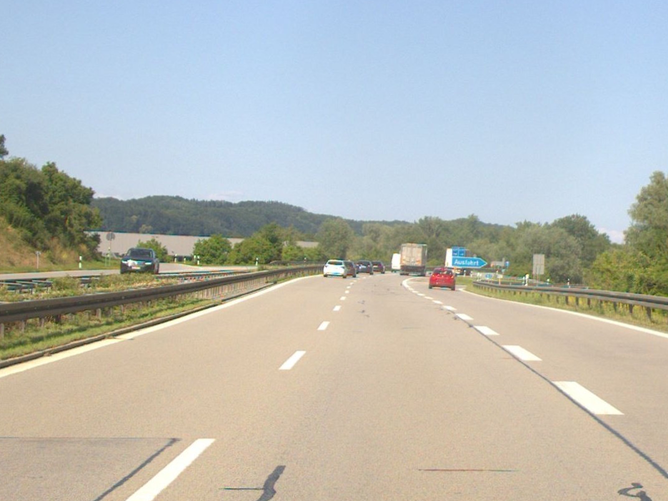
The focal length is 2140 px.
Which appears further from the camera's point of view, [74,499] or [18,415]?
[18,415]

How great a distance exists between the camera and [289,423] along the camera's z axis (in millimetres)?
19956

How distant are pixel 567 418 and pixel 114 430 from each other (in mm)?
4508

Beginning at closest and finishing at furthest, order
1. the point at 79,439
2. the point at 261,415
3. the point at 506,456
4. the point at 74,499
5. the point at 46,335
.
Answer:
the point at 74,499 < the point at 506,456 < the point at 79,439 < the point at 261,415 < the point at 46,335

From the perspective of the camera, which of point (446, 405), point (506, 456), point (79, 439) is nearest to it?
point (506, 456)

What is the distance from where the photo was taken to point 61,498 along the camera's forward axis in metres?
13.8

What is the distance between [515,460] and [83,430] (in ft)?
14.4

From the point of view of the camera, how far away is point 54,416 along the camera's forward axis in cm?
2056

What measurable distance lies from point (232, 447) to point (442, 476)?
2.89m

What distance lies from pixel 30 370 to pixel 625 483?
14824 millimetres

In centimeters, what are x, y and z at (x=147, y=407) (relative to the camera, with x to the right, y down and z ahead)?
(-189, 158, 2181)

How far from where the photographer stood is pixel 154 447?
682 inches

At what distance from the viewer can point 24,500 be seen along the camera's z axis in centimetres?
1351

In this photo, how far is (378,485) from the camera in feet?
47.6

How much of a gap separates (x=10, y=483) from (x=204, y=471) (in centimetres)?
154

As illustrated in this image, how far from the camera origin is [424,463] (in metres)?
16.0

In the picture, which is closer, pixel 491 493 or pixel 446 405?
pixel 491 493

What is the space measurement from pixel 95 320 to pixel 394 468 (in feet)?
85.6

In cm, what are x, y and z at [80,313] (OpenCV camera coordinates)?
(-498, 123, 4247)

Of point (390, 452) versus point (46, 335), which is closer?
point (390, 452)

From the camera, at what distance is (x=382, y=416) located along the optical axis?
69.1ft

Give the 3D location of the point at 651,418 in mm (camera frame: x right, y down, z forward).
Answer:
(3099, 1633, 20799)

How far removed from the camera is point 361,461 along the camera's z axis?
53.5ft
